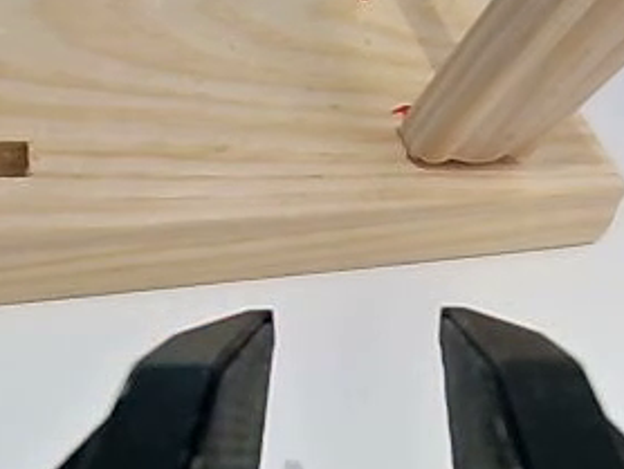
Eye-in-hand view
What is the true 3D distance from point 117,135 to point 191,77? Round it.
0.03 m.
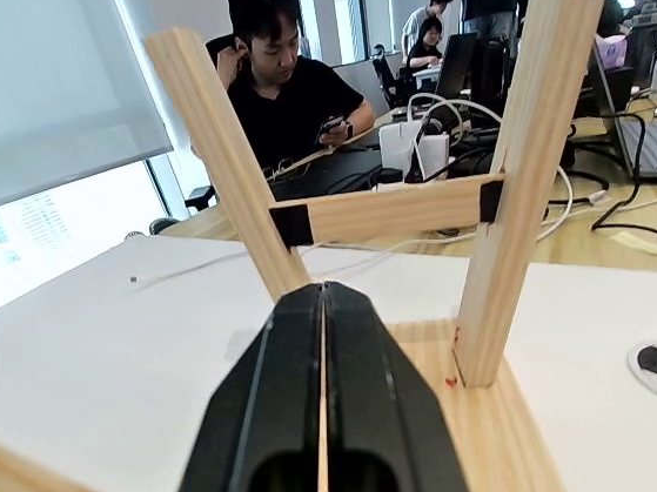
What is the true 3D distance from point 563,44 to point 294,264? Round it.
0.15 m.
